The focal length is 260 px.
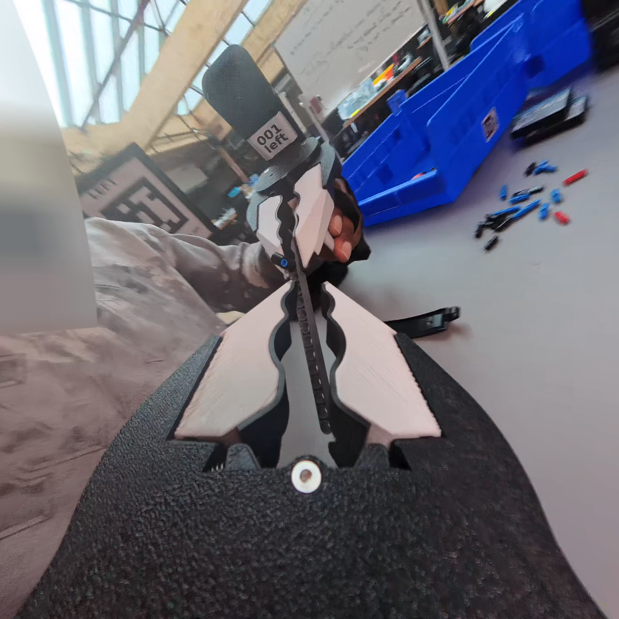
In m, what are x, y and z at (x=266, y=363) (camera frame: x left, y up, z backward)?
(0.014, -0.017, -0.083)

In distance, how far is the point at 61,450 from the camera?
0.644 ft

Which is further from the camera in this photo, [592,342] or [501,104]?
[501,104]

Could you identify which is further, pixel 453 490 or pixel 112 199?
pixel 112 199

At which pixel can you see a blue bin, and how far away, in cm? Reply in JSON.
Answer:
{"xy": [452, 134], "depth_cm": 30.8}

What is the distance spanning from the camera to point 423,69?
9.941 ft

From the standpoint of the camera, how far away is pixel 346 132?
3.04m

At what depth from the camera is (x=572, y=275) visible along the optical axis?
17.4 centimetres

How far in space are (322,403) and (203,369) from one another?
0.246ft

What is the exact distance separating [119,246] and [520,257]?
1.404 ft

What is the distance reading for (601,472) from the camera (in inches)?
4.30

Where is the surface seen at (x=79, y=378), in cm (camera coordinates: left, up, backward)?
(19.4, -5.8, -21.9)

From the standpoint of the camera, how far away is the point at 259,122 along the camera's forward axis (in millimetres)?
226

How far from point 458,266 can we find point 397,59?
3.06 meters

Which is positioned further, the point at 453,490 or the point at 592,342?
the point at 592,342

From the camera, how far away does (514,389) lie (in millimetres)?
150

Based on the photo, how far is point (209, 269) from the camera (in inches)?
16.88

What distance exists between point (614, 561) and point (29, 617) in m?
0.17
